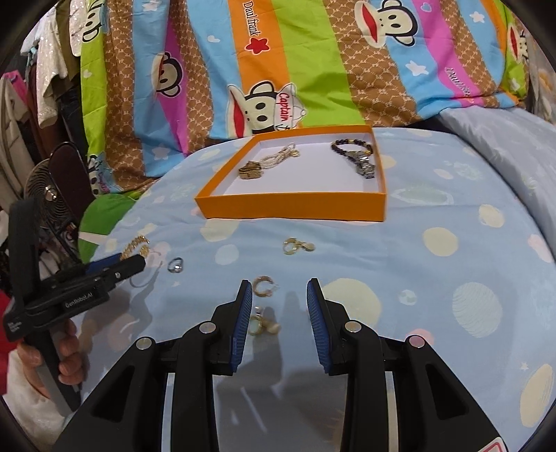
Quick one: depth of point column 301, row 412? Give it in inches. Round it. Just the number.
Answer:
4
How far away from the viewer does point column 243, row 113 sit? Give it in inches. Round it. Just the number.
Answer:
19
which one closer to camera, point column 213, row 214 or point column 330, row 132?
Answer:
point column 213, row 214
What's the camera depth reading for point column 325, row 197? Give it in inches. Round it. Just the number.
Answer:
7
Let me know the depth of point column 344, row 130. Give it in inches. Round it. Just the number.
Answer:
13
Point column 325, row 197 is how far from point column 410, row 339? Give it in inches. Round it. Just the number.
Answer:
6
